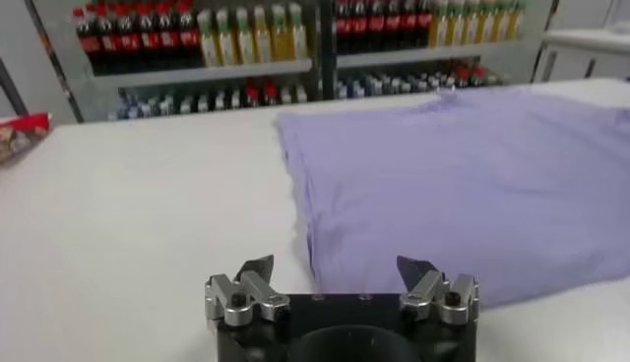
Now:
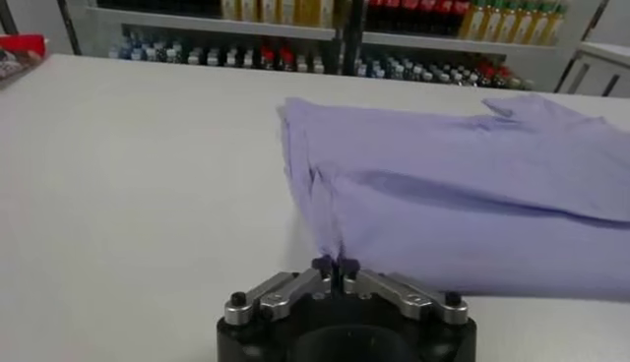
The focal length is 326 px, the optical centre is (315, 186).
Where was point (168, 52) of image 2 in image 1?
[162, 106]
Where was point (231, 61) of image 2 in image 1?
[220, 104]
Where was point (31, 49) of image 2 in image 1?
[37, 126]
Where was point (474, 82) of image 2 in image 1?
[452, 85]
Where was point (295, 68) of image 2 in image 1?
[280, 101]
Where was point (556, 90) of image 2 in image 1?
[531, 81]
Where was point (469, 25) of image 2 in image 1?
[435, 34]
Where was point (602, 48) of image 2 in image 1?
[564, 34]
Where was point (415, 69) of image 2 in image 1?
[394, 82]
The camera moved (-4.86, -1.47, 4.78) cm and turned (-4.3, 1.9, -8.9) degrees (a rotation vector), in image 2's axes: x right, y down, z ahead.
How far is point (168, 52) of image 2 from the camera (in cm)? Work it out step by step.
Same point in image 1: (162, 106)
Lens distortion: small
Corrected for the turn = (162, 106) rotated by (4.3, -1.9, 8.9) degrees = (162, 53)
Shift in x = 162 − 168 = -6 px, too small to triangulate
Depth by eye ≈ 124.4 cm
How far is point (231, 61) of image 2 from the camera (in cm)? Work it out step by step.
Same point in image 1: (220, 104)
Lens distortion: small
Corrected for the turn = (220, 104) rotated by (4.3, -1.9, 8.9) degrees = (222, 61)
Shift in x = 222 − 231 = -9 px, too small to triangulate
Depth by eye ≈ 129.3 cm
